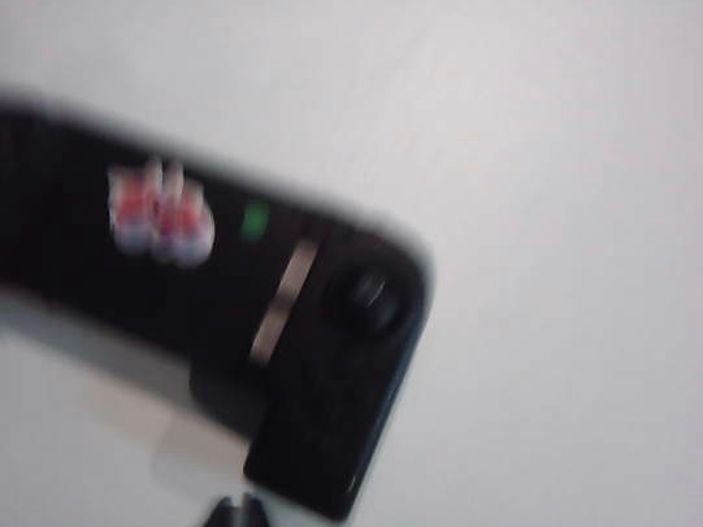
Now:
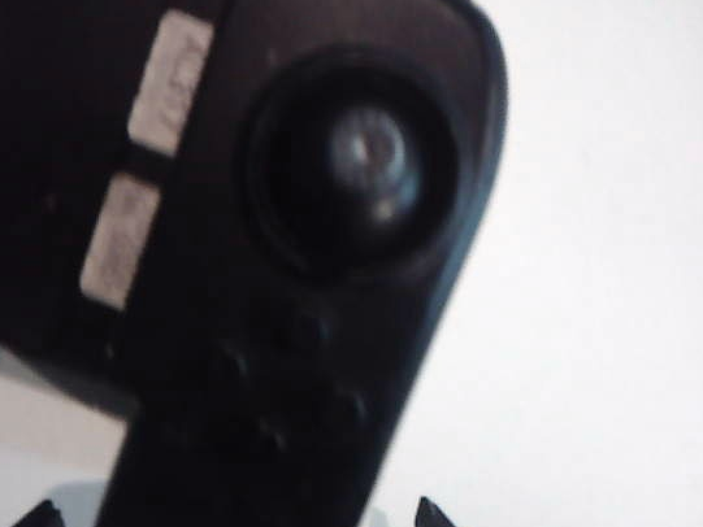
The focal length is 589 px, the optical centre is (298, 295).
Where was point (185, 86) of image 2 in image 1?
[302, 255]
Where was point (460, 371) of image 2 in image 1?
[432, 409]
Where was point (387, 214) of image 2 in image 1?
[382, 303]
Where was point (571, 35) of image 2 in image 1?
[475, 243]
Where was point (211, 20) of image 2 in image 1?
[315, 231]
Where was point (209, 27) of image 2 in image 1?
[314, 234]
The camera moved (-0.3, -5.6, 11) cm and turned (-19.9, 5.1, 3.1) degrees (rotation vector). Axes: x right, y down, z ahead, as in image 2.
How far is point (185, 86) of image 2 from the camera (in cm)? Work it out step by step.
Match in image 1: (302, 255)
Lens distortion: small
Corrected for the turn = (302, 255) rotated by (19.9, -5.1, -3.1) degrees = (239, 36)
Disparity in x = 239 − 185 = 54 px
Pixels from centre = 239 − 298 = -59 px
Depth = (focal length × move right − pixels from centre × move ahead) / disparity = (589 × (-0.3) − (-59) × 11) / 54 = (-176.7 − (-649)) / 54 = 472.3 / 54 = 8.7 cm
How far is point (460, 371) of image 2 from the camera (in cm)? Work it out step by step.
Match in image 1: (432, 409)
Lens distortion: small
Corrected for the turn = (432, 409) rotated by (19.9, -5.1, -3.1) degrees = (377, 196)
Disparity in y = 196 − 371 = -175 px
Pixels from centre = 196 − 295 = -99 px
Depth = (focal length × move down − pixels from centre × move ahead) / disparity = (589 × (-5.6) − (-99) × 11) / (-175) = (-3298.4 − (-1089)) / (-175) = -2209.4 / (-175) = 12.6 cm
